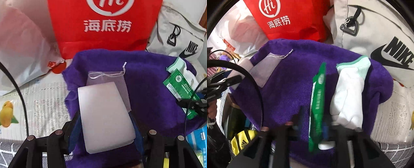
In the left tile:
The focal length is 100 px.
Please estimate how far the sheer drawstring pouch located at (x=107, y=78) lies from the purple towel located at (x=148, y=88). (Unit: centimeters) Format: JSON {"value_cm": 9.6}
Please estimate how far the green packet located at (x=178, y=84) lies from the white Hi logo located at (x=107, y=14). (Unit: centimeters) Format: JSON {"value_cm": 22.3}
Please estimate how far point (x=67, y=153) lies from point (x=44, y=139). (Unit: centimeters) Format: JSON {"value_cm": 2.5}
Please estimate how far point (x=129, y=44) lies from point (x=38, y=119). (Unit: centimeters) Format: JSON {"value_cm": 26.0}
